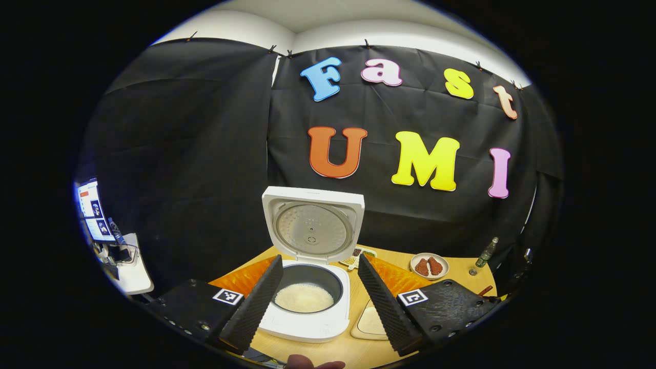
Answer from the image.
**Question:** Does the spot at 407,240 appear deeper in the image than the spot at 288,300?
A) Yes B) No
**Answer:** A)

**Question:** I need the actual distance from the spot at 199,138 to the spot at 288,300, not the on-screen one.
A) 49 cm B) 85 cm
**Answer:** B)

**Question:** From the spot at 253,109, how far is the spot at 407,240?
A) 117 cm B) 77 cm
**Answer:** A)

